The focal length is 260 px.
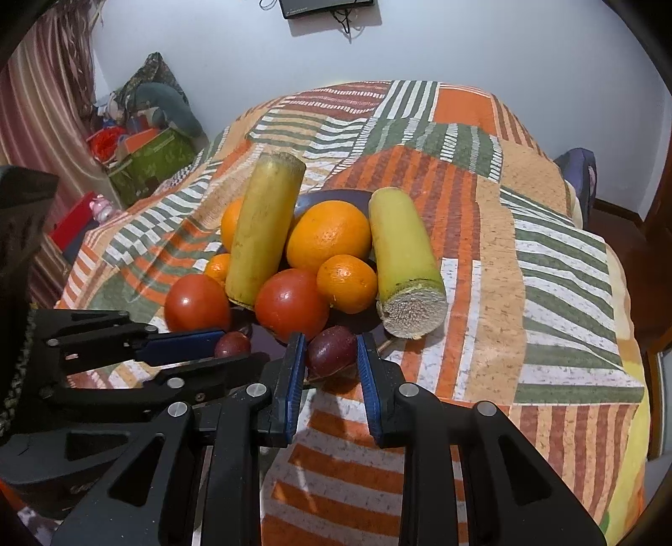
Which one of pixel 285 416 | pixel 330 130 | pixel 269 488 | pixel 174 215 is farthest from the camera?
pixel 330 130

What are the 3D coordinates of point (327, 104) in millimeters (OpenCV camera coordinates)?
(-1, -338, 423)

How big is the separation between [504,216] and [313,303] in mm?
190

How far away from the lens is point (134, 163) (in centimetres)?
101.6

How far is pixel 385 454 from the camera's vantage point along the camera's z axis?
114 millimetres

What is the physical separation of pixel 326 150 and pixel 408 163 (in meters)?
0.142

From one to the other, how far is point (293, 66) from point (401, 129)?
1038 millimetres

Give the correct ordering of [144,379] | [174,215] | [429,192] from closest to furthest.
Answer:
[144,379]
[429,192]
[174,215]

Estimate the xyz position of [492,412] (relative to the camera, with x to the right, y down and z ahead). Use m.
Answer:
(0.051, 0.042, 0.061)

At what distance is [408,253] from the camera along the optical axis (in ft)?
0.438

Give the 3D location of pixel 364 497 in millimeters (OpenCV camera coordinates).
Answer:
(18, 111, 95)

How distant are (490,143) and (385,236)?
0.291 m

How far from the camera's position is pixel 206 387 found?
9.6cm

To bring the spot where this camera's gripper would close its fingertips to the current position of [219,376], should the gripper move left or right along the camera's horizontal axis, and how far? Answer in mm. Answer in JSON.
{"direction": "left", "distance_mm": 51}

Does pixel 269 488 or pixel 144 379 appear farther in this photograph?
pixel 144 379

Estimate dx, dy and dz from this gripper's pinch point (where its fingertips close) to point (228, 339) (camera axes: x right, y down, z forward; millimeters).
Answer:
(-58, -2, 7)

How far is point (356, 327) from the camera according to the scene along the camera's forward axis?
161 millimetres

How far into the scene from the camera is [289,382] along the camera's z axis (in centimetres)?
8.3

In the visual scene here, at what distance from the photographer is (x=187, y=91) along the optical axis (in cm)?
108.1

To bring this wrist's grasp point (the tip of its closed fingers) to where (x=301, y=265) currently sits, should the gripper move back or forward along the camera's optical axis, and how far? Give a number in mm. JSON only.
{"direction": "forward", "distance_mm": 42}

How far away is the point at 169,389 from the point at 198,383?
16mm

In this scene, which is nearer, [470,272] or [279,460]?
[279,460]

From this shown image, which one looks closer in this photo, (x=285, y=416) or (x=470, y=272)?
(x=285, y=416)

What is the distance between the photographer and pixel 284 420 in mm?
70

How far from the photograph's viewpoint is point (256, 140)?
39.0 centimetres

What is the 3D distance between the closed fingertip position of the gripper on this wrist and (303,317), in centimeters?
2.6

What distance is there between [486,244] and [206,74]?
1.595m
